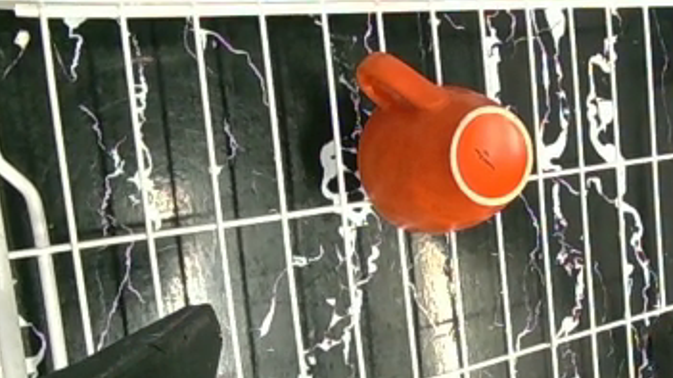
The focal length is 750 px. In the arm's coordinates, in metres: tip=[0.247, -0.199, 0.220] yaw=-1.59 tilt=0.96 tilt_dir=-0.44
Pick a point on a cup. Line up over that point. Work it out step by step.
Cup: pixel (447, 154)
Going straight down, the gripper lands at: (198, 259)
Error right in the image ~ 0.068 m
Error up in the image ~ 0.043 m
Image right, in the arm's axes = (cos(yaw), sin(yaw)) = (cos(-1.59), sin(-1.59)) = (-0.019, -1.000)
Image up, in the arm's axes = (-sin(yaw), cos(yaw)) = (1.000, -0.019)
Move = error right * image right + error up * image up = 0.068 * (-0.019, -1.000) + 0.043 * (1.000, -0.019) = (0.042, -0.069) m
Goal = tip + move = (0.247, -0.199) + (0.042, -0.069) = (0.289, -0.268) m
Length of the move = sqrt(0.042**2 + (-0.069)**2) = 0.081 m
Already lined up (within 0.02 m)? 0.081 >= 0.02, so no
